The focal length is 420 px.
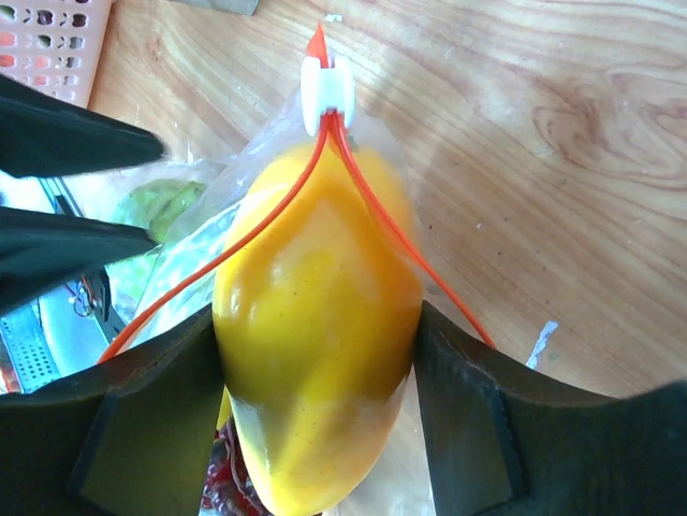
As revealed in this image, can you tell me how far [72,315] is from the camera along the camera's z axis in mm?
703

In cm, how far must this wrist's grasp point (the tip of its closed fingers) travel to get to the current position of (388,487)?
12.7

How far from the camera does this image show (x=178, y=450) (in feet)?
0.314

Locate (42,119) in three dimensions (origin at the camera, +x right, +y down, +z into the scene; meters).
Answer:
(-0.108, -0.049, 0.150)

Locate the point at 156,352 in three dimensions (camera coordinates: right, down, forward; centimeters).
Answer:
(-4.2, 2.2, 9.5)

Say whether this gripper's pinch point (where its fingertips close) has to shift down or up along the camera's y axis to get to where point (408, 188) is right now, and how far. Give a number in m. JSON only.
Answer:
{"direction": "up", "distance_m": 0.046}

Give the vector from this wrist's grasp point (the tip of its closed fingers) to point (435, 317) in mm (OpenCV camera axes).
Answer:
(34, -1, -25)

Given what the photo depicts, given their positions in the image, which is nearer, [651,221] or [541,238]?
[651,221]

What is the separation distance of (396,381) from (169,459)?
6.0 cm

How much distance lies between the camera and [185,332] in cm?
10.8

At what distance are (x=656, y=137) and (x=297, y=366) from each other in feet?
0.365

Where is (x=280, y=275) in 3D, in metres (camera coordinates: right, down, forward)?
(-0.014, 0.005, 0.098)

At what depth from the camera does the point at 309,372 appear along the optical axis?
102 millimetres

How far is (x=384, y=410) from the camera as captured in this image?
119mm

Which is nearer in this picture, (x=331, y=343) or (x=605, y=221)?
(x=331, y=343)

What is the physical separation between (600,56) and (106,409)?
0.473 feet

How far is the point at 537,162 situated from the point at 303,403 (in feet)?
0.335

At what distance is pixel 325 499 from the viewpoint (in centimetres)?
12.6

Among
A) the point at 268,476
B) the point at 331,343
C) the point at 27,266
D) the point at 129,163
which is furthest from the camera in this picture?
the point at 129,163

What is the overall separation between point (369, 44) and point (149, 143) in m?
0.098

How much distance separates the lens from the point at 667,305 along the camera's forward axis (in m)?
0.116

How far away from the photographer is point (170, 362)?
0.299 feet

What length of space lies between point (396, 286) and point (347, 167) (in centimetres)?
3.2

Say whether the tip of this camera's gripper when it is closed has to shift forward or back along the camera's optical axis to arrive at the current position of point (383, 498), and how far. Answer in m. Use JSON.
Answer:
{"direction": "forward", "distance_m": 0.073}

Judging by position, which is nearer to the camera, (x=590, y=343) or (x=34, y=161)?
(x=590, y=343)

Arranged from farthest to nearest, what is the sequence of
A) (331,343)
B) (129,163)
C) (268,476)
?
(129,163) > (268,476) > (331,343)

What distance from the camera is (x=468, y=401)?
8.3 centimetres
